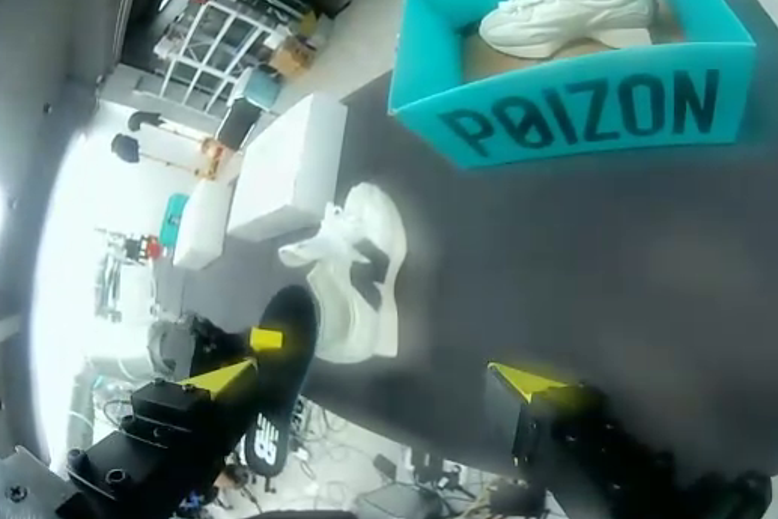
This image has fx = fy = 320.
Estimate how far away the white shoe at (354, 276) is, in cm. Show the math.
True size ≈ 24.1 cm
Opposite edges: (329, 207), (384, 355)
Size in the image = √((384 - 329)² + (355 - 207)²) = 158 px
Depth = focal length · true size / size in the image = 320 · 24.1 / 158 = 48.8 cm
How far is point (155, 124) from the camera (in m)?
3.531
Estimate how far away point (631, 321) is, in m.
0.244
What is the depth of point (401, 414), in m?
0.426
